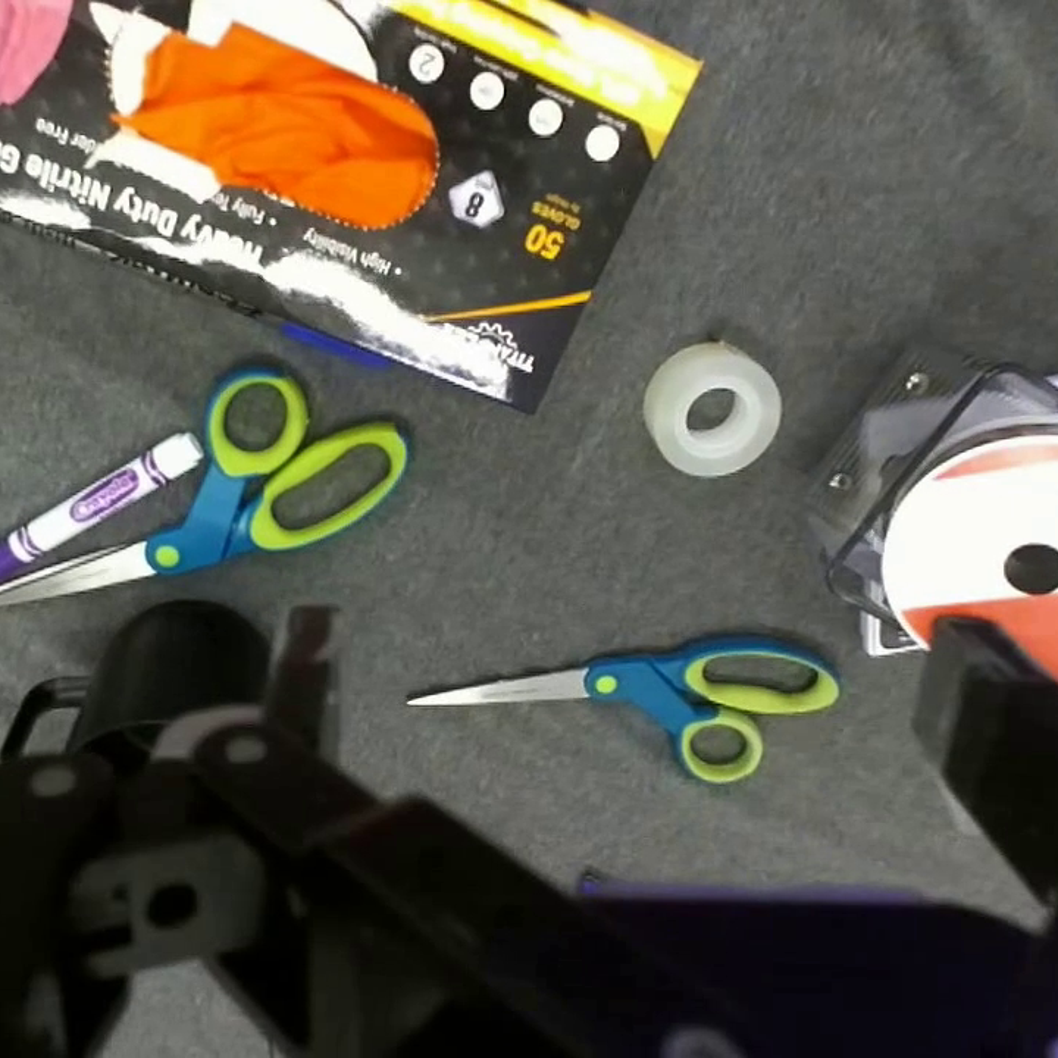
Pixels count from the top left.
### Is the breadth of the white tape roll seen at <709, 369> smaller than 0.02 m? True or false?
False

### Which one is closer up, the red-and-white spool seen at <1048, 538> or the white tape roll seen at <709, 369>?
The red-and-white spool

